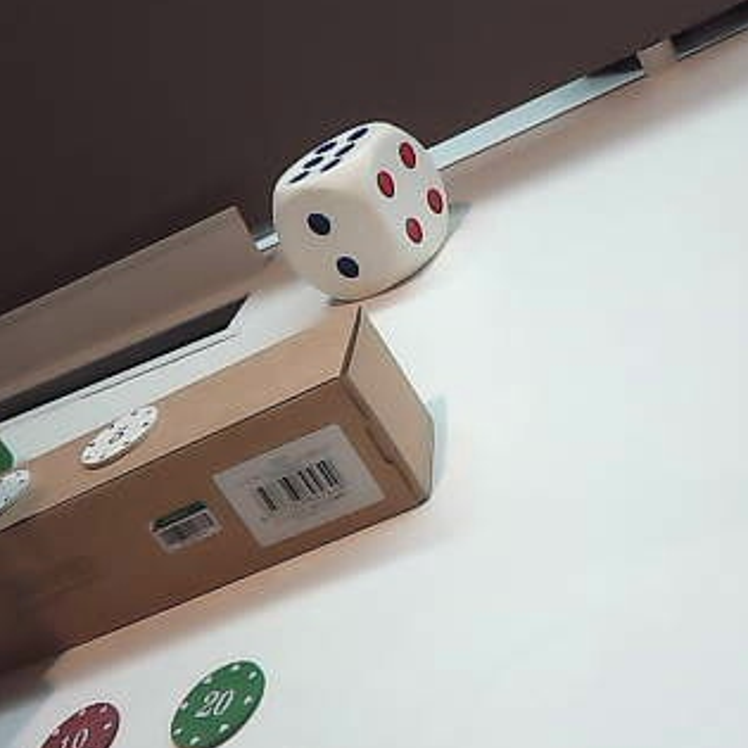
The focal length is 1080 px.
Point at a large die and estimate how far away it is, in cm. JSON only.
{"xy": [362, 205], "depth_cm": 62.8}
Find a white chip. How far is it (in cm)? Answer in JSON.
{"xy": [124, 430], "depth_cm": 48.0}
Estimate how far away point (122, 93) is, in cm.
81.3
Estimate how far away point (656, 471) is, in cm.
38.1
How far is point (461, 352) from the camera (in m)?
0.538
